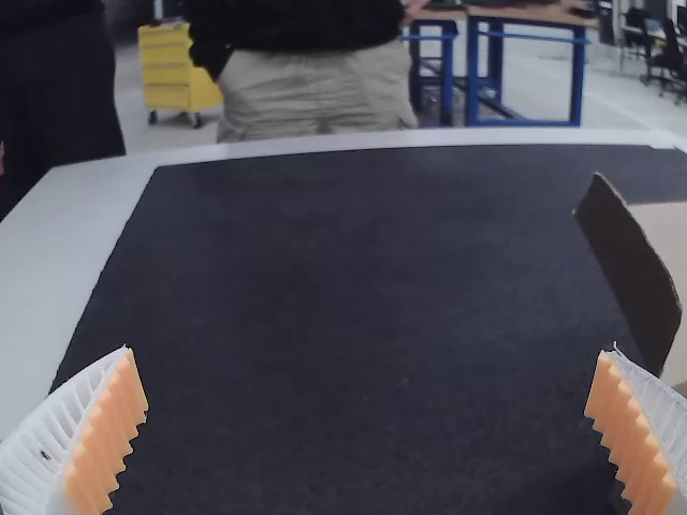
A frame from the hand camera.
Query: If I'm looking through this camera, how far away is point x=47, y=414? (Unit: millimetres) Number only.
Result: 96
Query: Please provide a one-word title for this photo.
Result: Workspace
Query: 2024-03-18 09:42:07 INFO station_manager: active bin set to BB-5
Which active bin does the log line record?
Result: The log line records the active bin as BB-5.
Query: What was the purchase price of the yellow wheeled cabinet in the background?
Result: The photo cannot show that.
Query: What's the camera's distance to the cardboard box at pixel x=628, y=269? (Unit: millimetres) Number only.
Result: 258
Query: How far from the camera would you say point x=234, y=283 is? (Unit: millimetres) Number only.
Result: 579
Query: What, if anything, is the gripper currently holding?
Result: The gripper is not holding anything.
